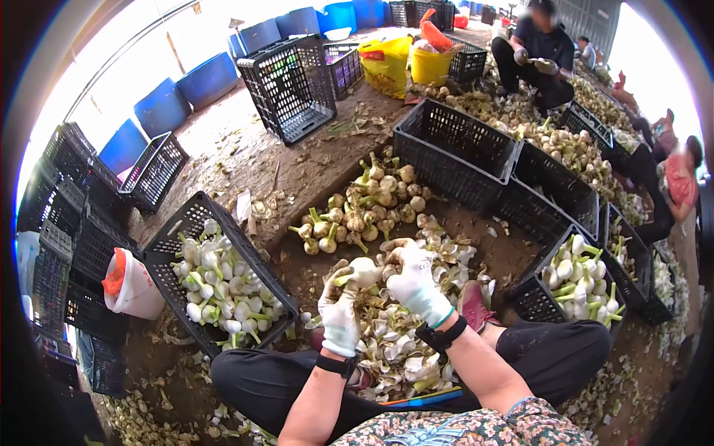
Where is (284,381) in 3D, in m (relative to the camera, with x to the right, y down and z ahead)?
(-0.136, 0.247, 0.306)

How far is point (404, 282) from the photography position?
0.358 metres

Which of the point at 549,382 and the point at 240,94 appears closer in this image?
the point at 549,382

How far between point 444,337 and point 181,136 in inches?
78.32

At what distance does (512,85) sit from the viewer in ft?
4.085

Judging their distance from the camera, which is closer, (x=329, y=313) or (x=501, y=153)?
(x=329, y=313)

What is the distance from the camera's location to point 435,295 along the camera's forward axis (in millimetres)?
345

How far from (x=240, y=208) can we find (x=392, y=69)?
96.4cm

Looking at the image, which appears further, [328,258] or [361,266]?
[328,258]

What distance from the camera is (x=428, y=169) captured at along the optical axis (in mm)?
833

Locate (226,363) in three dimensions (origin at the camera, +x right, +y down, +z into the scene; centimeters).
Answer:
(-24.1, 22.3, 29.1)

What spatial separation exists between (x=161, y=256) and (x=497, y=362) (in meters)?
0.930

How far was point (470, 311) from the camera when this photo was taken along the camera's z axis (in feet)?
1.983

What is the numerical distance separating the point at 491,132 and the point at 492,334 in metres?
0.779

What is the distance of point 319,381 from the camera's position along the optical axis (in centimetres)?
30.5

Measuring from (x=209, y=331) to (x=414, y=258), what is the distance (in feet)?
2.042

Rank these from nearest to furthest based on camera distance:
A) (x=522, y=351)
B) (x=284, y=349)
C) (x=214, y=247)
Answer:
(x=522, y=351), (x=214, y=247), (x=284, y=349)

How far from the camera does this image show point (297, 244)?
0.840 m

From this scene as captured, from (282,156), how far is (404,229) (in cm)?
59.6

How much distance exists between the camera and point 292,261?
31.69 inches

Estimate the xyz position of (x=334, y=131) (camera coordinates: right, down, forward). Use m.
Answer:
(-0.141, -0.454, 0.946)

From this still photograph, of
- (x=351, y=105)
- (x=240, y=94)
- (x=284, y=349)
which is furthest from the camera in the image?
(x=240, y=94)

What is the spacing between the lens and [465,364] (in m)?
0.303
